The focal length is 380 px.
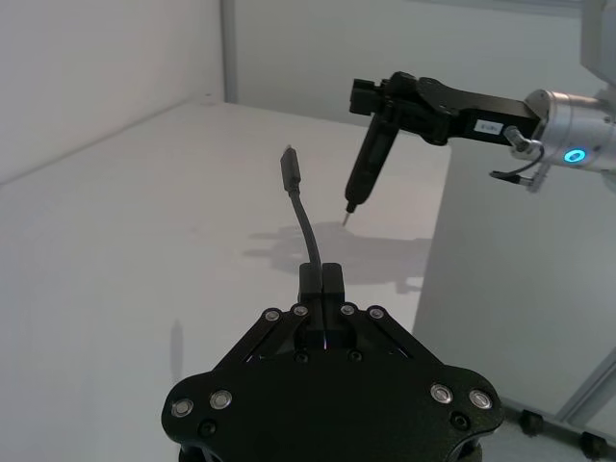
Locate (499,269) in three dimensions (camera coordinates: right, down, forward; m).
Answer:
(0.463, 0.090, 0.909)

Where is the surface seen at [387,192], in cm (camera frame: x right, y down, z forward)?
(11.4, -5.7, 53.7)

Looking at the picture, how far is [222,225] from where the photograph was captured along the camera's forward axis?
17.25 inches

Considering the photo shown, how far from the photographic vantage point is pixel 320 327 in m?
0.145

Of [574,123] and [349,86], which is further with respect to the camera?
[349,86]

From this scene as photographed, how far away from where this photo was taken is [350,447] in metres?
0.090

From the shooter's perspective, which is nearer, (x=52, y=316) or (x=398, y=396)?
(x=398, y=396)

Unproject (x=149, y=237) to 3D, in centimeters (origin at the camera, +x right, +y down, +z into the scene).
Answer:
(-17.1, 0.5, 41.1)

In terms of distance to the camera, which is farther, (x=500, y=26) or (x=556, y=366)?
(x=556, y=366)

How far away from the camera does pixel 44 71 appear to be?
0.496 m

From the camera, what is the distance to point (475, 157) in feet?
2.601

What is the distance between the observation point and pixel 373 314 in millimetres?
147

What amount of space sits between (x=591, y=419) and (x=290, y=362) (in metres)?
1.326

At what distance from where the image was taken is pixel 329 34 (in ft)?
2.478

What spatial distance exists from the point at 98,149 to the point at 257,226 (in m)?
0.327

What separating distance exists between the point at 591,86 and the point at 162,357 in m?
0.805

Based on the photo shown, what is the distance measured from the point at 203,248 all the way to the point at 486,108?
29.6 centimetres

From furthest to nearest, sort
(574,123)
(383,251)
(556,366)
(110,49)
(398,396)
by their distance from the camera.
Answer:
(556,366) > (110,49) > (383,251) > (574,123) > (398,396)

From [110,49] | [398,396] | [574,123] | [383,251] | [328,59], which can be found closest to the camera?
[398,396]

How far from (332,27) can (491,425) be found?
79.6 centimetres

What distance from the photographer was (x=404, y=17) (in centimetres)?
70.3

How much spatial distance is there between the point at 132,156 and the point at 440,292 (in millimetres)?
797

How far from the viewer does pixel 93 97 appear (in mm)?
580
